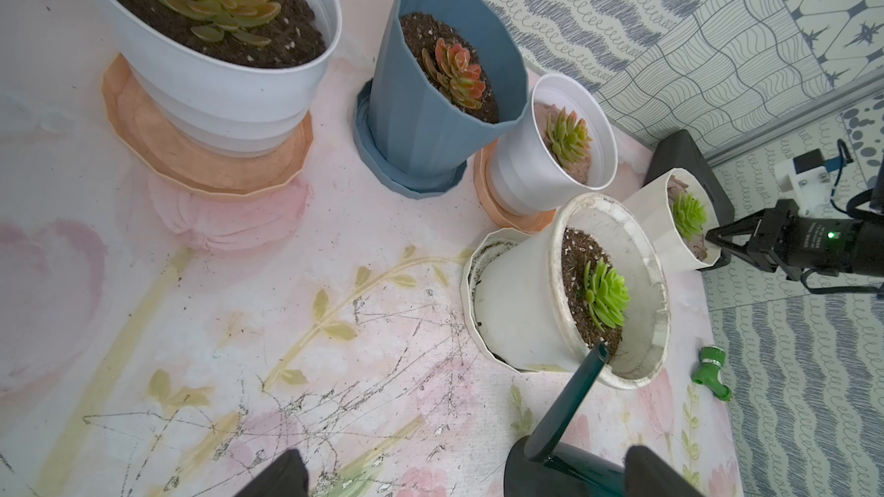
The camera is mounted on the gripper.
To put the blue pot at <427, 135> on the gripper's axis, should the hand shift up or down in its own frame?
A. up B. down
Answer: A.
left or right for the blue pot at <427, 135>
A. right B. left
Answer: B.
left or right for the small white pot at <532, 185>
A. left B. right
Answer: B.
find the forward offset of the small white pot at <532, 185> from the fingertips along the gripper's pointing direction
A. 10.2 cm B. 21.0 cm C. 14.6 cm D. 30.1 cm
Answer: D.
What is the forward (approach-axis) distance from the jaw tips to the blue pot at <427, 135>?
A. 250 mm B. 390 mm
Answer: A.
